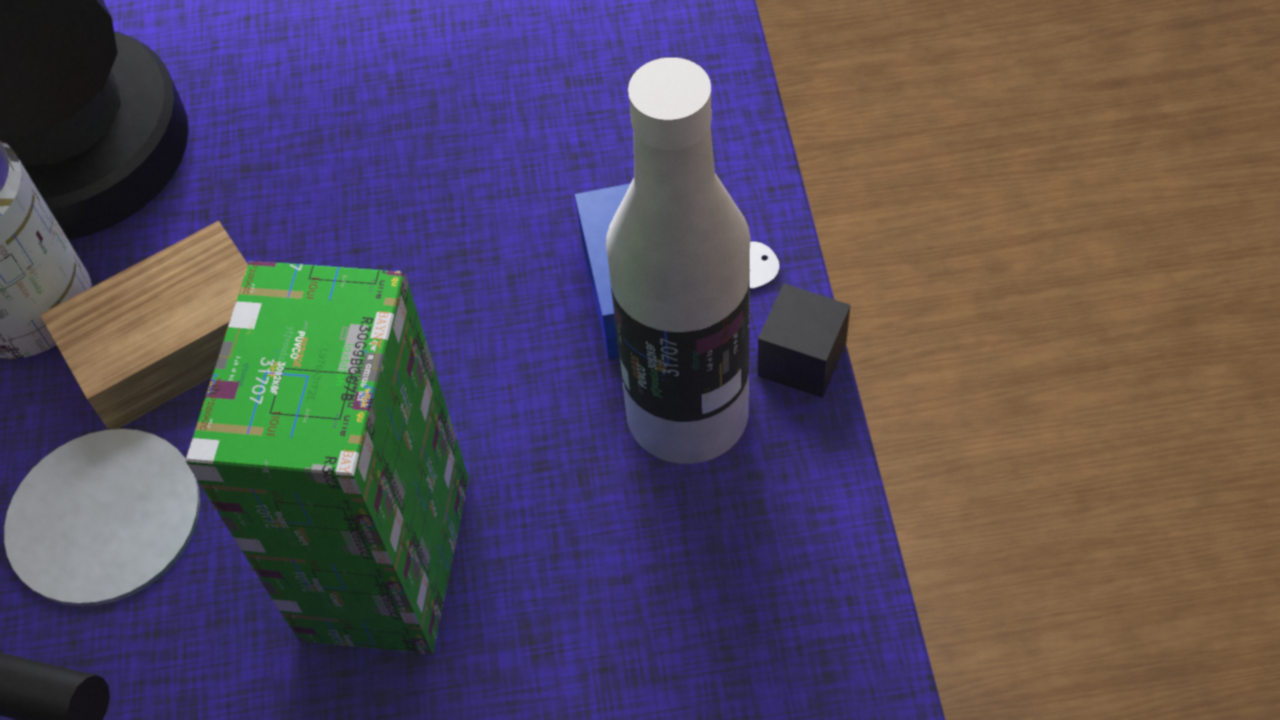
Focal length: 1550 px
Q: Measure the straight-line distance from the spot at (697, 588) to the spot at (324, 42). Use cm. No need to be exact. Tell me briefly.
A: Roughly 41 cm.
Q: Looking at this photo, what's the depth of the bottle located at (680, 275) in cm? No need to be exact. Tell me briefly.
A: Depth: 62 cm.
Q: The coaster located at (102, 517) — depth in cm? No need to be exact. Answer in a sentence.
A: It's 74 cm away.
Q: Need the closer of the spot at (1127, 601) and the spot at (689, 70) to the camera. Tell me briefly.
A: Should be the spot at (689, 70).
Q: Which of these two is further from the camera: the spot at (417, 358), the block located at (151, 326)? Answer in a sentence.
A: The block located at (151, 326) lies farther out.
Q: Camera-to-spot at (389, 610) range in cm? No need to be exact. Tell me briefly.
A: Roughly 66 cm from the viewpoint.
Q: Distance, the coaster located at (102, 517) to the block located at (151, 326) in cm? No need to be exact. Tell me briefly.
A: Approximately 10 cm.
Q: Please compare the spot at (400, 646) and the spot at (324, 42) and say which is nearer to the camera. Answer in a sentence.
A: That's the spot at (400, 646).
